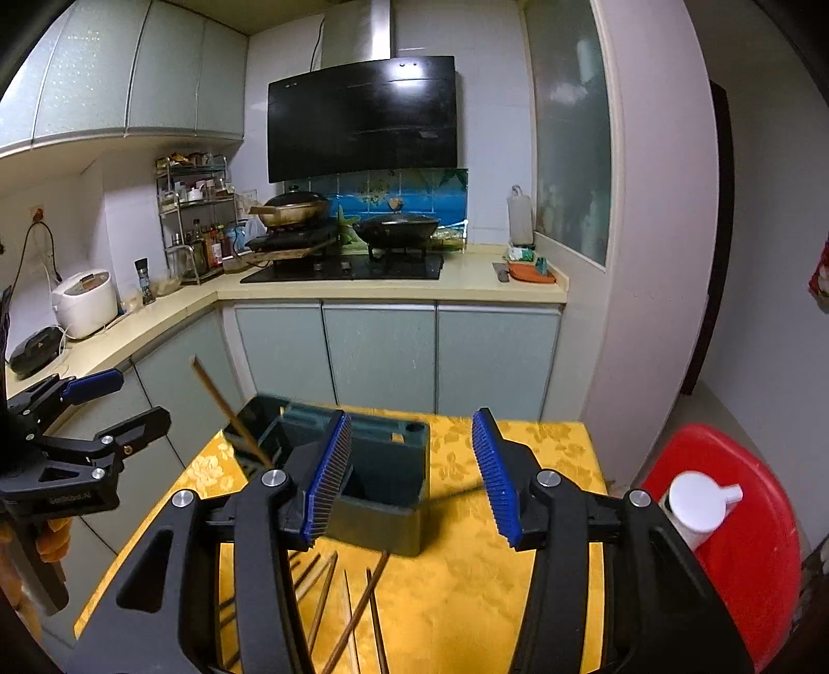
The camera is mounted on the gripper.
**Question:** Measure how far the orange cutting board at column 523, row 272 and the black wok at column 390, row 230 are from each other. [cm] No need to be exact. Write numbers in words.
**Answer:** Forty-five centimetres.

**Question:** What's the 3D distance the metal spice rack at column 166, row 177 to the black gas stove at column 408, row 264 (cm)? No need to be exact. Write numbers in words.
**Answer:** One hundred sixteen centimetres.

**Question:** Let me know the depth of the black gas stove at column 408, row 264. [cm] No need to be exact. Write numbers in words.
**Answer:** One hundred fifteen centimetres.

